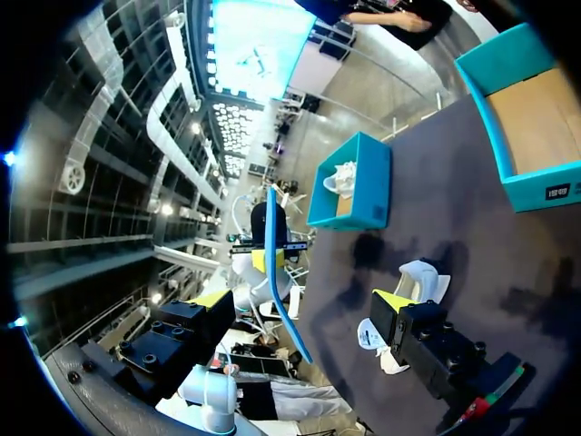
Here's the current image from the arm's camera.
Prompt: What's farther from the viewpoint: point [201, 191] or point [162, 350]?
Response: point [201, 191]

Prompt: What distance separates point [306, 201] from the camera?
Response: 4.14 m

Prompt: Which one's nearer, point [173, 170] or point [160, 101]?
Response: point [160, 101]

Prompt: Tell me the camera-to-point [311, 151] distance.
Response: 4.62 m

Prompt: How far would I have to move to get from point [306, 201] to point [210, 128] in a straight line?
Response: 5.37 m

